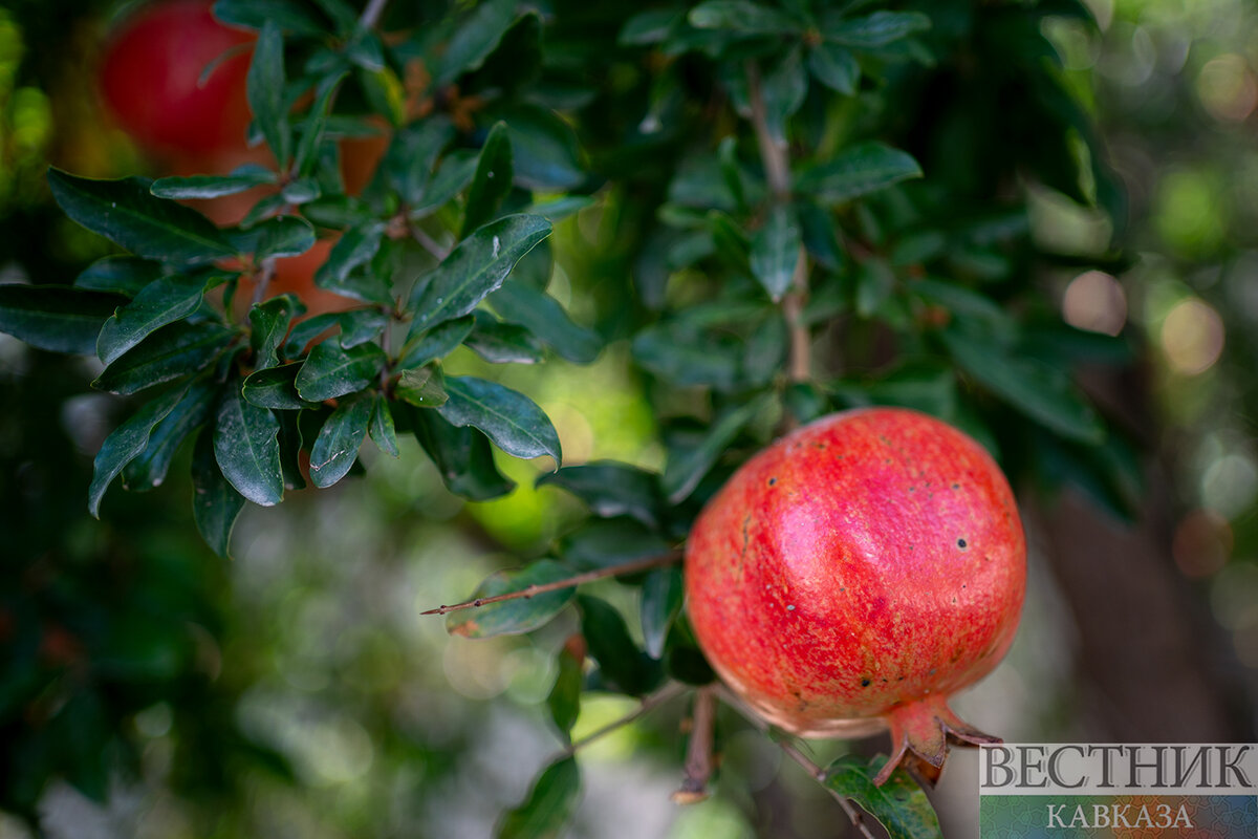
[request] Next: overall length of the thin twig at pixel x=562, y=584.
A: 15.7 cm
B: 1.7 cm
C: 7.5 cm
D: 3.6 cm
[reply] C: 7.5 cm
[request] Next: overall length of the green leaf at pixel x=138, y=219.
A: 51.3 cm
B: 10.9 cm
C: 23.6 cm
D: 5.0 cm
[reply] D: 5.0 cm
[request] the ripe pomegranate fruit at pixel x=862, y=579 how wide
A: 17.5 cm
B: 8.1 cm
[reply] B: 8.1 cm
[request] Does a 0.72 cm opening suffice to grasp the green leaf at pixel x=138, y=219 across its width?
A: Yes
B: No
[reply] B: No
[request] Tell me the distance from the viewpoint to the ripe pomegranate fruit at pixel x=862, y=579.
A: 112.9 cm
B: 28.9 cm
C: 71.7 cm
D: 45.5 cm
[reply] B: 28.9 cm
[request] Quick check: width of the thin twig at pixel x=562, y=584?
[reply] 0.2 cm
